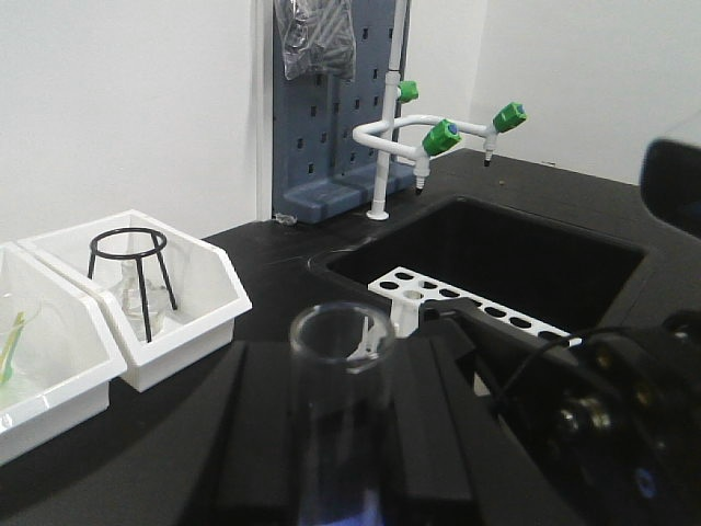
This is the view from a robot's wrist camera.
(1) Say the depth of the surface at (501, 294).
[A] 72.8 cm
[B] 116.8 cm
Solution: B
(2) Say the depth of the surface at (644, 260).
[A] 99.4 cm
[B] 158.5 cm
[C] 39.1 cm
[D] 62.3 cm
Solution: A
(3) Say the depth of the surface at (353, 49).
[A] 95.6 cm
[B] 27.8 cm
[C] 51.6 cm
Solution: A
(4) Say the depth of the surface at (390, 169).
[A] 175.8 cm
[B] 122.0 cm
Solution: B
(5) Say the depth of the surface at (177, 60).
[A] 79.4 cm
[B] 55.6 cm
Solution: A
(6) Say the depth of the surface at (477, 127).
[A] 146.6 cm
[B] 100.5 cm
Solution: B
